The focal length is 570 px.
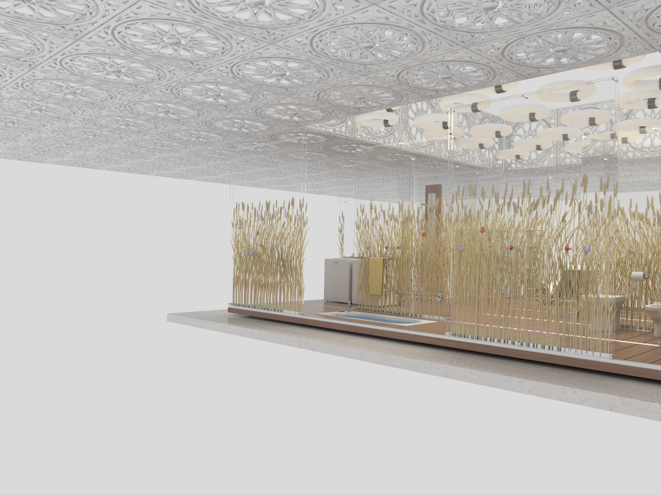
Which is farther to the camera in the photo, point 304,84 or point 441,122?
point 441,122

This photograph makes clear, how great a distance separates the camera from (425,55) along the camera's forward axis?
535 cm

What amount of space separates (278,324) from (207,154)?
4.34m

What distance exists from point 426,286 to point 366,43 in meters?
4.10

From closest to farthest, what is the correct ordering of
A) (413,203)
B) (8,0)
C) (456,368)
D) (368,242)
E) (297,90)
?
(8,0) < (456,368) < (297,90) < (413,203) < (368,242)

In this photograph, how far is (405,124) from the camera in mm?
10409

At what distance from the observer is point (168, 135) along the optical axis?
30.7 ft

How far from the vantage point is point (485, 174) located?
619 cm

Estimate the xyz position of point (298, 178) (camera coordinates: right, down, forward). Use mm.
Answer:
(-466, -1013, 8356)

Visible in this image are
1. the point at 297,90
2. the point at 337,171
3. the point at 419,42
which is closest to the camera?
the point at 419,42

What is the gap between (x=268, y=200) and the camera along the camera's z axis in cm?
886

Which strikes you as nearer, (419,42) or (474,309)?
(419,42)

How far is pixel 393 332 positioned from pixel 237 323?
2638 millimetres

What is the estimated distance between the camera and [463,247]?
6.36 m

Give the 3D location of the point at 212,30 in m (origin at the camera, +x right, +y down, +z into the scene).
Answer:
(-0.99, -1.83, 4.83)

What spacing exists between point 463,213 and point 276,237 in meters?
3.28

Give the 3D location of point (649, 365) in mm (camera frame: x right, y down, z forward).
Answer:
(2800, 1041, 5032)

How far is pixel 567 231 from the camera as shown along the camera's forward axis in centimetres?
554

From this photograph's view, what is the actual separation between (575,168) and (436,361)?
234 centimetres

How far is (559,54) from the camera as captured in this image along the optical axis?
207 inches

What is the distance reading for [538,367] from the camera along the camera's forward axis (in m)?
5.68

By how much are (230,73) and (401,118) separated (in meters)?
4.91

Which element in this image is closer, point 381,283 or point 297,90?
point 297,90
